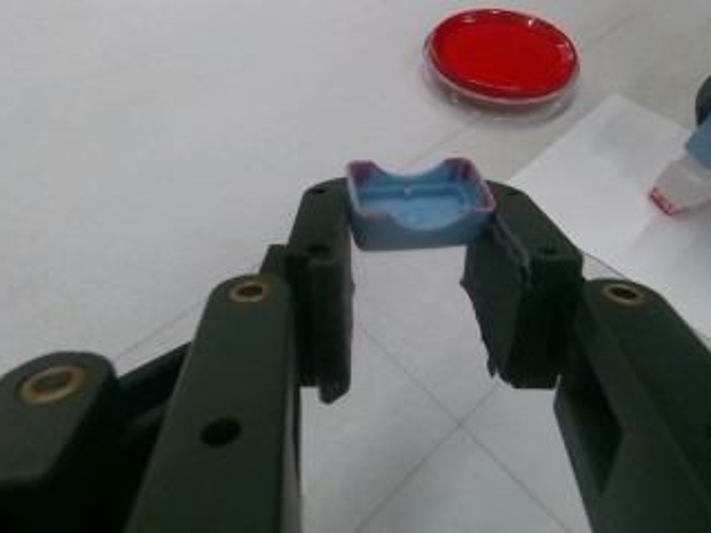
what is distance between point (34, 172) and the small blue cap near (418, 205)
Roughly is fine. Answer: Around 20 cm.
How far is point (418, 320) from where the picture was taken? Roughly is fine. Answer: Around 17 cm.
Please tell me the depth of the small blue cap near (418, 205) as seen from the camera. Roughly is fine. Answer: I'd estimate 8 cm.
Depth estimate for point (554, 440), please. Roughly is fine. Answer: About 15 cm.
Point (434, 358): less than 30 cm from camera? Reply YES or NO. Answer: YES.
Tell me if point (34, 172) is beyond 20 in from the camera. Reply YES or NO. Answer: NO.
